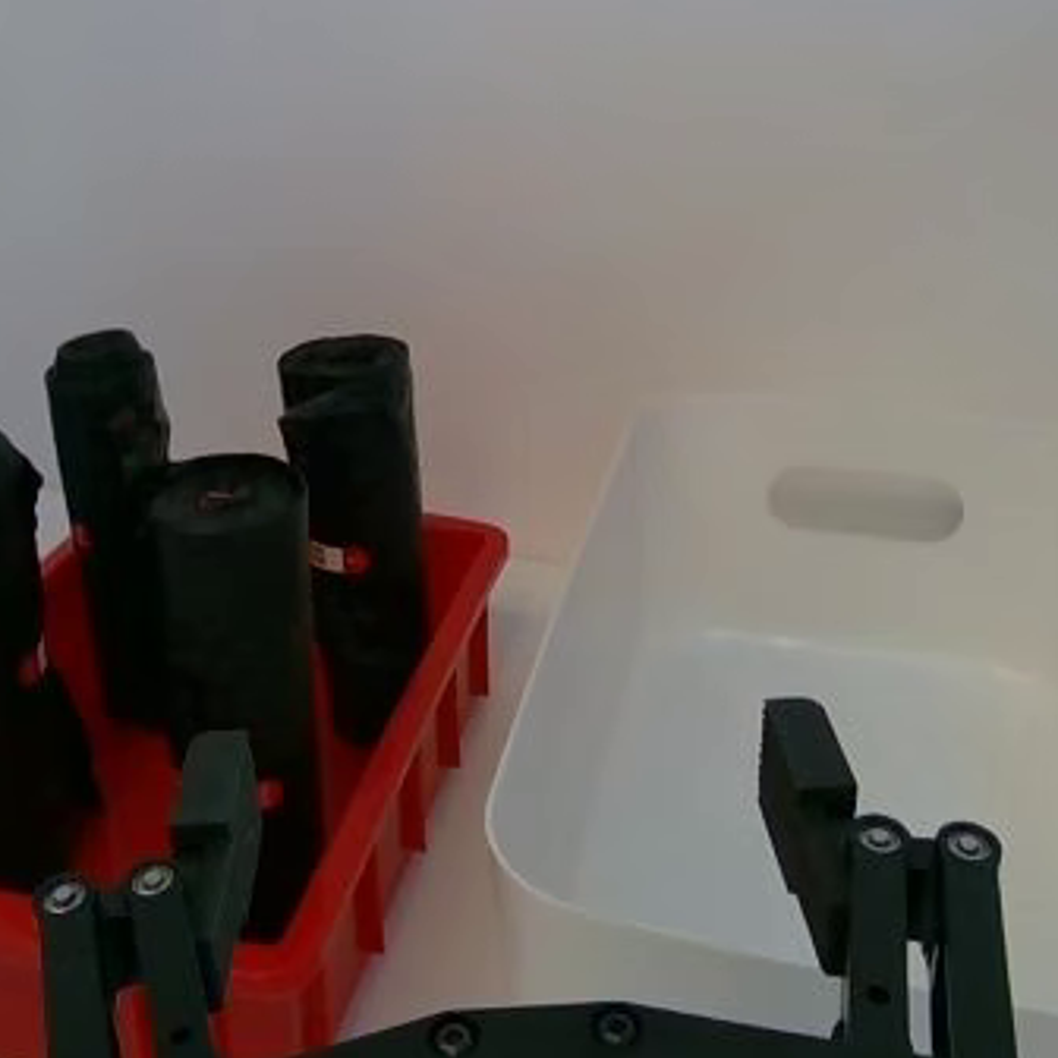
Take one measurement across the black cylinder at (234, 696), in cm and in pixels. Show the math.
True span ≈ 4.1 cm
Edges: (169, 702), (314, 690)
Apparent span = √((314 - 169)² + (702 - 690)²) = 145 px
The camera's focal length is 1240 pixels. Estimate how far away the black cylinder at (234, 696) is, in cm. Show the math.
Distance = focal length × true span / apparent span = 1240 × 4.1 / 145 = 35.1 cm
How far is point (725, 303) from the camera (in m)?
0.550
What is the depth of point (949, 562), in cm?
51.6
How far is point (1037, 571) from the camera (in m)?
0.501
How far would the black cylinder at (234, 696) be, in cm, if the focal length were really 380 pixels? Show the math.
Distance = focal length × true span / apparent span = 380 × 4.1 / 145 = 10.7 cm
